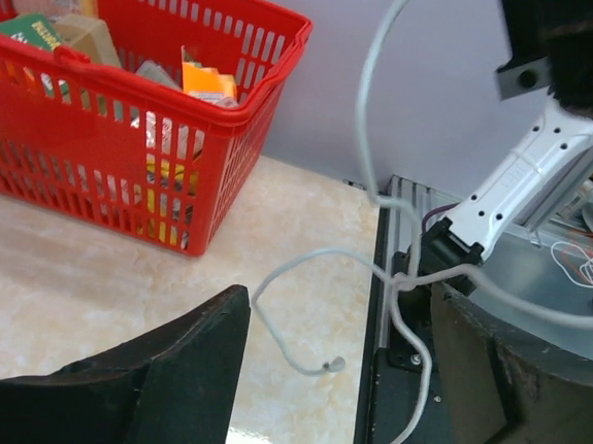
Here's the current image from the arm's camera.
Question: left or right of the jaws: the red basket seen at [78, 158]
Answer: Left

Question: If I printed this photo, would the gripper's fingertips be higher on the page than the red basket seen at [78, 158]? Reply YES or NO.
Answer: NO

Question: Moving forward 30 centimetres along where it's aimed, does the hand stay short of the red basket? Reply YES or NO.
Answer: NO

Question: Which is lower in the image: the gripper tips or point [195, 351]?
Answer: Point [195, 351]

